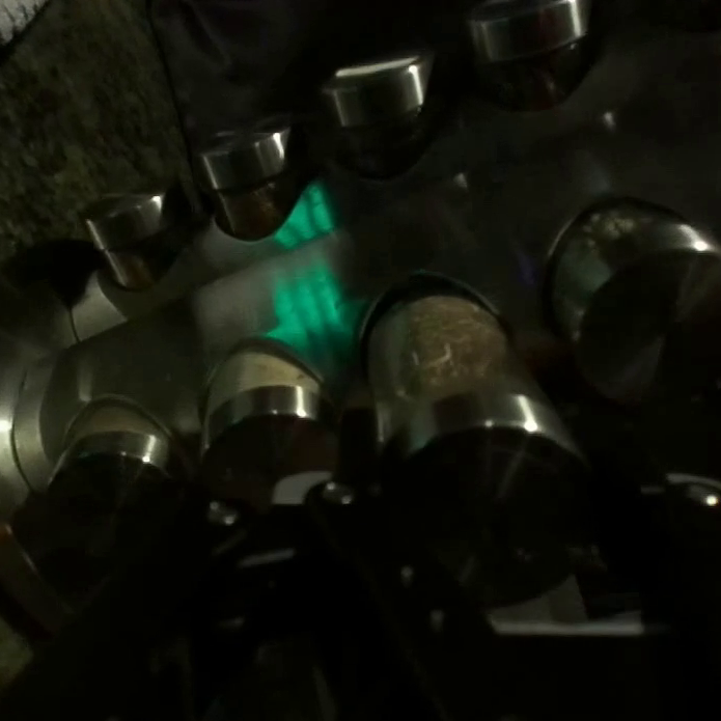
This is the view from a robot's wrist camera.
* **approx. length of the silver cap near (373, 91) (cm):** 3.8
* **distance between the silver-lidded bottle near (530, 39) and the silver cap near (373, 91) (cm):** 5.6
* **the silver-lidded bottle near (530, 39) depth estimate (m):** 0.257
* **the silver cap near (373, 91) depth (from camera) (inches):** 10.8
